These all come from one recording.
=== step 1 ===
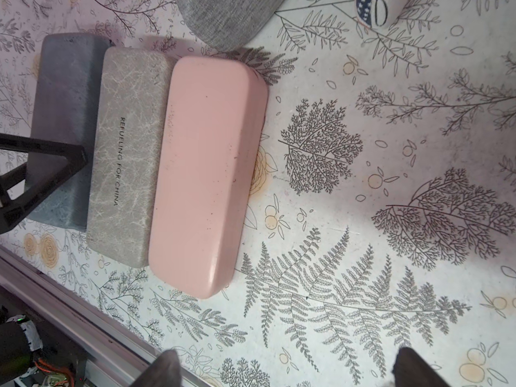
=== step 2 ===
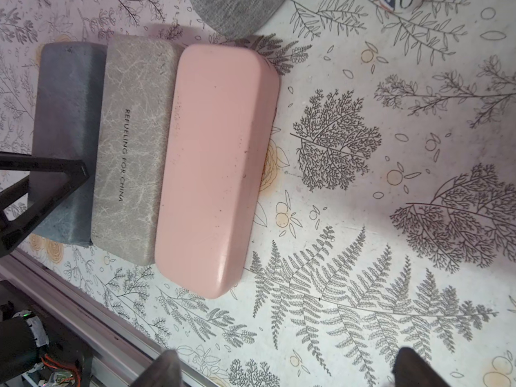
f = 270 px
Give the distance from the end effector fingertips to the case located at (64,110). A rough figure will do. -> Around 27 cm.
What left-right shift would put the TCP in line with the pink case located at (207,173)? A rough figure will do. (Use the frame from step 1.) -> Left: 6 cm.
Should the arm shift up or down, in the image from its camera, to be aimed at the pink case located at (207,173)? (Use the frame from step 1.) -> Up.
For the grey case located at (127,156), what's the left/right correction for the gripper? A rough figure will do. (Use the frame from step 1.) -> Left: 14 cm.
